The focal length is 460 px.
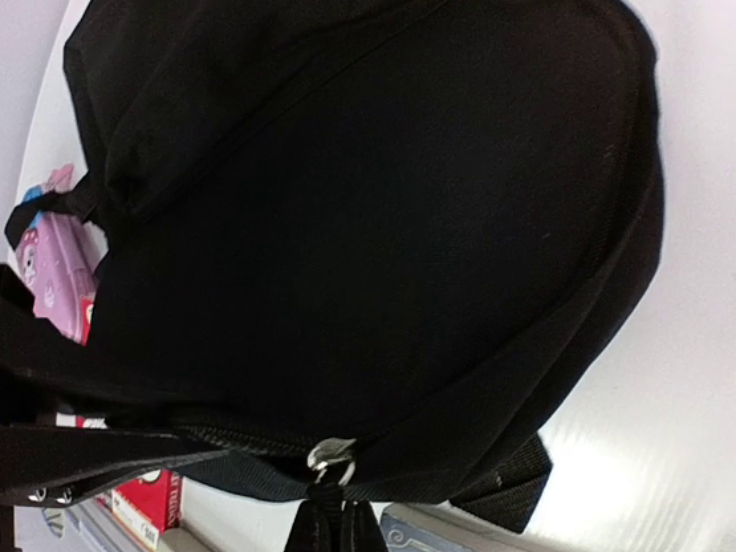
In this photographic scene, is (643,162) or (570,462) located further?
(570,462)

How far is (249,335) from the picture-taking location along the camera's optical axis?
20.8 centimetres

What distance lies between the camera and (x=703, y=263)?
15.3 cm

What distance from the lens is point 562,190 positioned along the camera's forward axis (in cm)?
16.5

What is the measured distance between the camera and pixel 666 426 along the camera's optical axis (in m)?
0.16

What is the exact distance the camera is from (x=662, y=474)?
15.4 cm

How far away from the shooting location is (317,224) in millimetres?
209

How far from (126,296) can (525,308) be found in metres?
0.20

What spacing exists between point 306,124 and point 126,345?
5.84 inches

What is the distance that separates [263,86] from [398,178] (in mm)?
85

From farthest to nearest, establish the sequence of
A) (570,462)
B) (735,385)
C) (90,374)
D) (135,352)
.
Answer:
(135,352)
(570,462)
(735,385)
(90,374)

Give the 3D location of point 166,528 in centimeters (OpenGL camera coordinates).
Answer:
(-15.5, -19.5, -29.3)

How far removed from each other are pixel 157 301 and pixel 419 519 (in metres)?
0.17

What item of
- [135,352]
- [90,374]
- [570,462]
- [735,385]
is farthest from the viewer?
[135,352]

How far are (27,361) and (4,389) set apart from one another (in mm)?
24

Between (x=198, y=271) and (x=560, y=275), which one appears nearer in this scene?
(x=560, y=275)

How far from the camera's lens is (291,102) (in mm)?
215

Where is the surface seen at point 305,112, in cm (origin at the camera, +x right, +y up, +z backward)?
(-3.0, 8.1, -21.5)

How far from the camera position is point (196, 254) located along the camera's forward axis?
225 mm

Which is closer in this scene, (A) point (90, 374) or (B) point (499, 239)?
(A) point (90, 374)

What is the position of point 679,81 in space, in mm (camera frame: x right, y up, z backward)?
(138, 86, -157)

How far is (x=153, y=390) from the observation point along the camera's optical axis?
114mm

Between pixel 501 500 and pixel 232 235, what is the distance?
0.598 ft
